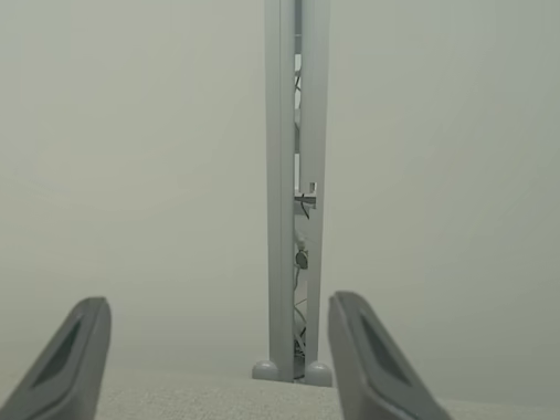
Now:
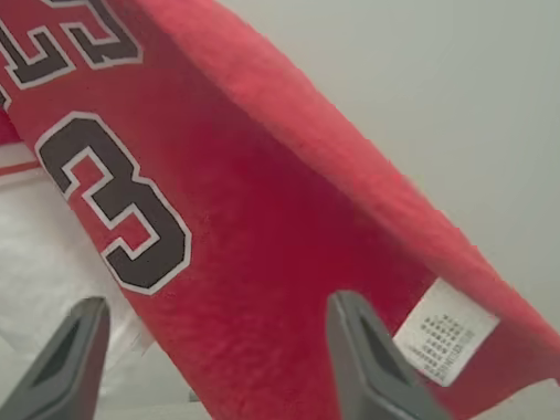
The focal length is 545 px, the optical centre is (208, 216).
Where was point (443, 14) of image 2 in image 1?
out of view
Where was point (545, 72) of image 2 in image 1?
out of view
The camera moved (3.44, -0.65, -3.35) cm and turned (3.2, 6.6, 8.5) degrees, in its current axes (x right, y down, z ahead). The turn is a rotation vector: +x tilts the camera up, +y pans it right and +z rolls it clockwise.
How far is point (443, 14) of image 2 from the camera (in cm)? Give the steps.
Same point in image 1: out of view, so can't triangulate
Depth: about 62.1 cm
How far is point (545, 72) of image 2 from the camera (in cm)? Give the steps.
Same point in image 1: out of view, so can't triangulate
Depth: about 61.6 cm
